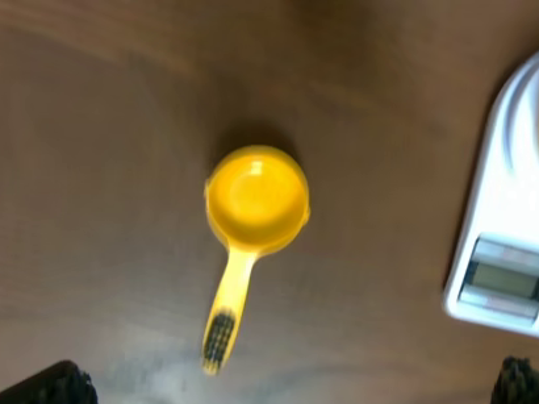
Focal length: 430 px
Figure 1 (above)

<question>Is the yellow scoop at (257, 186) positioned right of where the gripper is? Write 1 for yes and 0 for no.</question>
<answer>0</answer>
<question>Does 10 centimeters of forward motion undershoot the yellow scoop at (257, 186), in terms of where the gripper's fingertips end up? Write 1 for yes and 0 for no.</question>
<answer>1</answer>
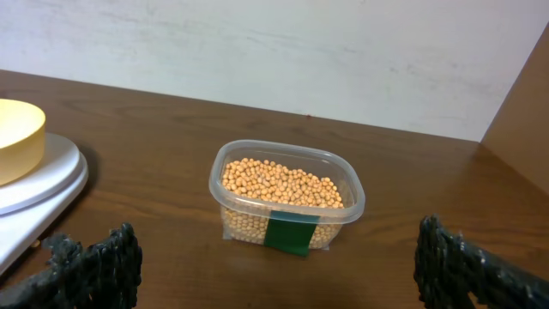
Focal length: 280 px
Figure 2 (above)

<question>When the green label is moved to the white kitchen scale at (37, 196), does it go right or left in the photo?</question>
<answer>left</answer>
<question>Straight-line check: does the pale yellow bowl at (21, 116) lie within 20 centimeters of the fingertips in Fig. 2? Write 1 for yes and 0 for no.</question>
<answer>0</answer>
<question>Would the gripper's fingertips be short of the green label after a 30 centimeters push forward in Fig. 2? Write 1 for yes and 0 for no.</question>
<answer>0</answer>
